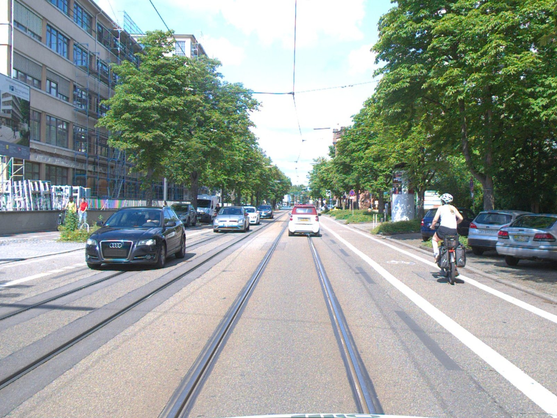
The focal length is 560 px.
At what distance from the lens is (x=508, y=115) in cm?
2612

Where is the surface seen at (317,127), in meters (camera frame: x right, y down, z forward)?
(3.82, -7.68, 55.24)

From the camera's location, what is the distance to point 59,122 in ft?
178

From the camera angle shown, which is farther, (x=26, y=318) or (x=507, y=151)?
(x=507, y=151)

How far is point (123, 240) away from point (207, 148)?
104 ft

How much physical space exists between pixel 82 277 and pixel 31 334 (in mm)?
5255

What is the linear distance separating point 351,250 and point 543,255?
7.06 metres

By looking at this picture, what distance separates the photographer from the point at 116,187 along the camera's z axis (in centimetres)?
6113

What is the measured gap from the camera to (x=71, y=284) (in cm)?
1103

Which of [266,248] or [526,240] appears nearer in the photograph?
[526,240]

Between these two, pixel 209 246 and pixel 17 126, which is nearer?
pixel 209 246

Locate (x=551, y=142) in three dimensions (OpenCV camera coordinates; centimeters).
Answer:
(1347, -312, 2709)

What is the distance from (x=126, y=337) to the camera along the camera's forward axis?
6.53m

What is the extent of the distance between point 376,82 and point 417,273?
32.2ft

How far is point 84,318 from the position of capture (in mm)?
7731

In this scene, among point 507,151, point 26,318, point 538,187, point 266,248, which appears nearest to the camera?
point 26,318

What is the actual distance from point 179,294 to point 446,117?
1978cm

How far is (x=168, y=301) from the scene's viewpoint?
29.5ft

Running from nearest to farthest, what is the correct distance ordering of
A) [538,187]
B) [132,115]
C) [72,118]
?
[538,187] → [132,115] → [72,118]

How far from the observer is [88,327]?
7.09m

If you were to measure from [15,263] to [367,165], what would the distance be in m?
38.5

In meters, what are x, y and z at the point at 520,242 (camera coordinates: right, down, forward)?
(6.38, 0.83, 14.51)

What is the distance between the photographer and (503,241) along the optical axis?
14.9 m
